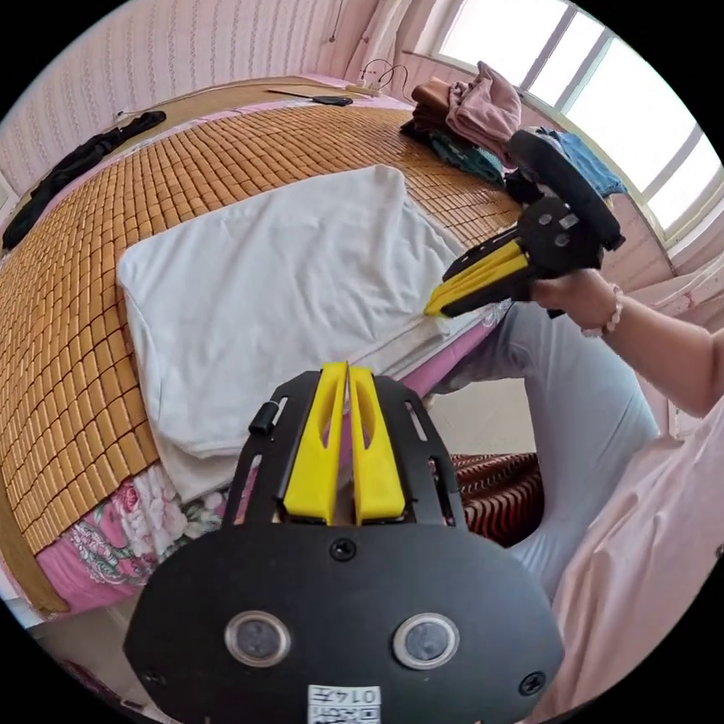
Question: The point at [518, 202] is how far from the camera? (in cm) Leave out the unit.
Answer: 51.1

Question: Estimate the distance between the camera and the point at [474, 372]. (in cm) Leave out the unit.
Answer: 47.3

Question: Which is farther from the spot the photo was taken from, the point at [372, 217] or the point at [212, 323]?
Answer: point at [372, 217]

